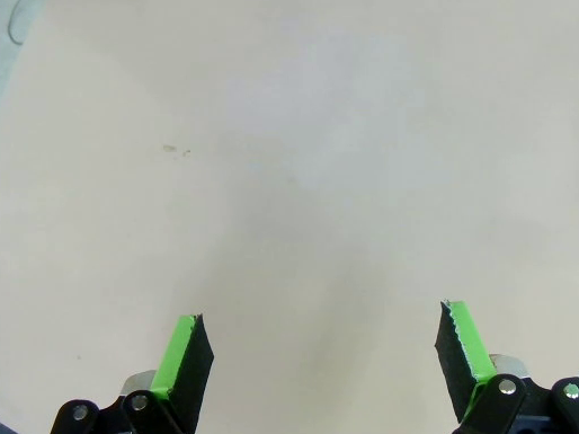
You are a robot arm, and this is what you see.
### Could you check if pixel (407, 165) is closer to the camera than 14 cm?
no

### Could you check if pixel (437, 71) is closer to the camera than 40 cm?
yes

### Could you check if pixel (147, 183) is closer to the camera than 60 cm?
yes

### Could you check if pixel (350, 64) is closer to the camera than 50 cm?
yes

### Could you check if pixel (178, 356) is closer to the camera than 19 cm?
yes

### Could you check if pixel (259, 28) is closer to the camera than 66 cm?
yes

